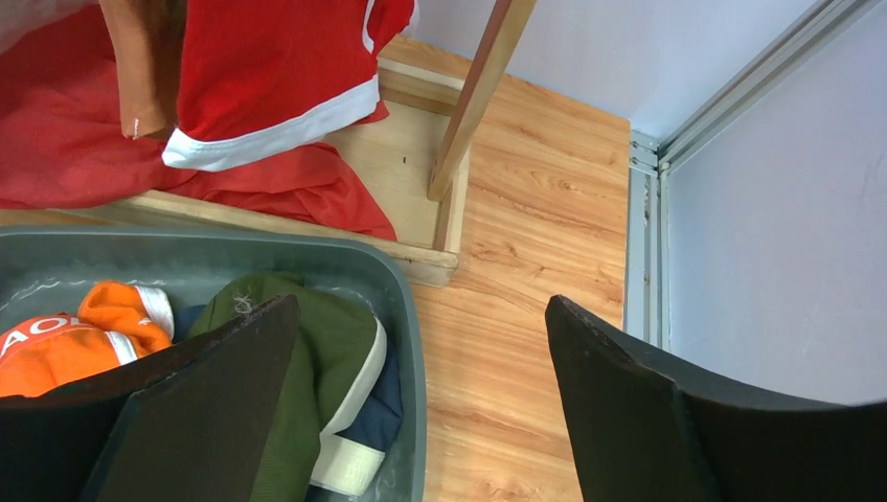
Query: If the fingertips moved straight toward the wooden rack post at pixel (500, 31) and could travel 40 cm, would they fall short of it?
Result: No
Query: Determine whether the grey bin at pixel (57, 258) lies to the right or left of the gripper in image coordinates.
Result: left
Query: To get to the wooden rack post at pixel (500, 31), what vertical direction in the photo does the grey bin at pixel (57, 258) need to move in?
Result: up
